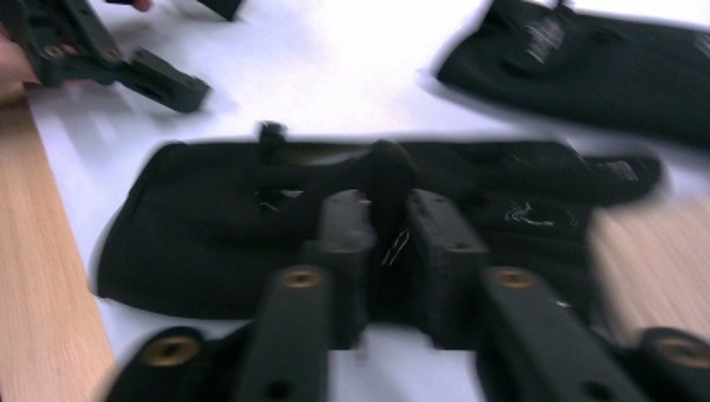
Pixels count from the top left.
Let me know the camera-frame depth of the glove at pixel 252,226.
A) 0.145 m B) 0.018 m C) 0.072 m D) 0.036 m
A
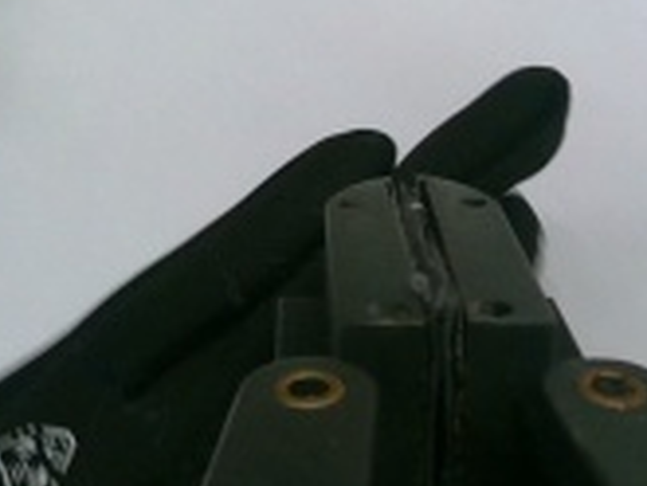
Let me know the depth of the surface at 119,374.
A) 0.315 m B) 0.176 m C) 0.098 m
B
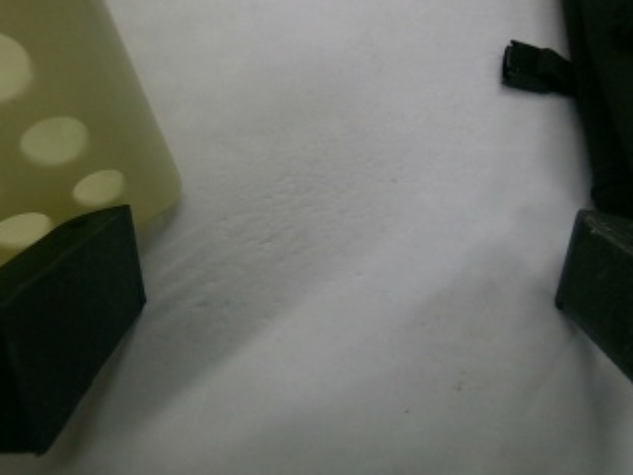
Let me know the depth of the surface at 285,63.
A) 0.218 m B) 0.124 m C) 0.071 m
B
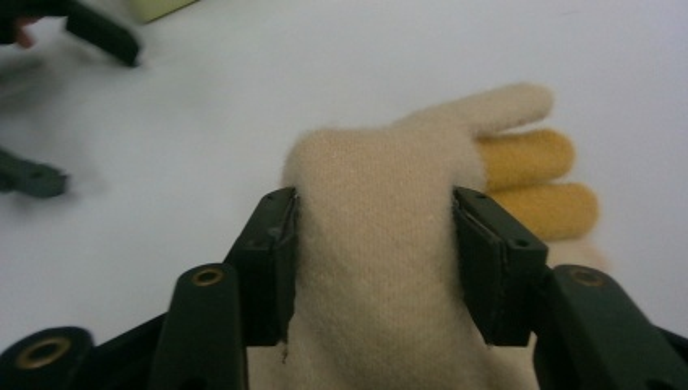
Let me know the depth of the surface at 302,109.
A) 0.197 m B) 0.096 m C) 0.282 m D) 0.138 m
A
